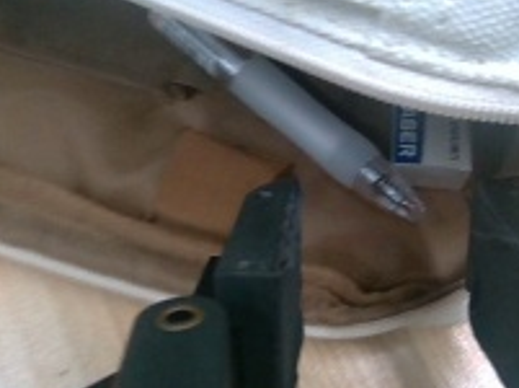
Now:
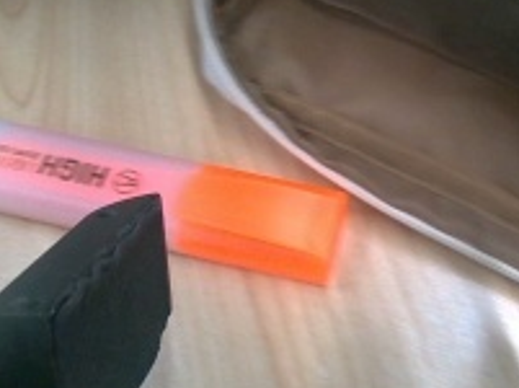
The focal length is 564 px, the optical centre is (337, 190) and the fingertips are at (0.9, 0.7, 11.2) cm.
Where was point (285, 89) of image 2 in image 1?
out of view
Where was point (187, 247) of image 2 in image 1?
out of view
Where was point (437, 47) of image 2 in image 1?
out of view
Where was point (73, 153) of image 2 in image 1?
out of view
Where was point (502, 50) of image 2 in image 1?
[72, 34]
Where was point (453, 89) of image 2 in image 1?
[21, 87]
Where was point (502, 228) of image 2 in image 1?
[67, 228]
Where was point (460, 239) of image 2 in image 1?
[23, 247]
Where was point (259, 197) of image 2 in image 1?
out of view
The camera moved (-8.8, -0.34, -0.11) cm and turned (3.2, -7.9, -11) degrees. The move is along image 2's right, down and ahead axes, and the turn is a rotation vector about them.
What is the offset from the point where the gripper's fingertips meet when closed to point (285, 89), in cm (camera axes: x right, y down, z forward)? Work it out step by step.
Match in image 1: out of view, so can't triangulate
Depth ≈ 16.1 cm
Right of the camera = (x - centre x) × depth / focal length = (285 - 337) × 16.1 / 564 = -1.5 cm
Down from the camera = (y - centre y) × depth / focal length = (89 - 190) × 16.1 / 564 = -2.9 cm
Offset = (right, down, depth) - fingertips = (-1.5, -2.9, 16.1) - (0.9, 0.7, 11.2) = (-2.4, -3.6, 4.9) cm
Between the fingers? no
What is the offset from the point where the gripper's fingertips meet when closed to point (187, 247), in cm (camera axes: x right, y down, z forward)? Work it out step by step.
Match in image 1: out of view, so can't triangulate
Depth ≈ 14.5 cm
Right of the camera = (x - centre x) × depth / focal length = (187 - 337) × 14.5 / 564 = -3.9 cm
Down from the camera = (y - centre y) × depth / focal length = (247 - 190) × 14.5 / 564 = 1.5 cm
Offset = (right, down, depth) - fingertips = (-3.9, 1.5, 14.5) - (0.9, 0.7, 11.2) = (-4.8, 0.8, 3.3) cm
Between the fingers? no
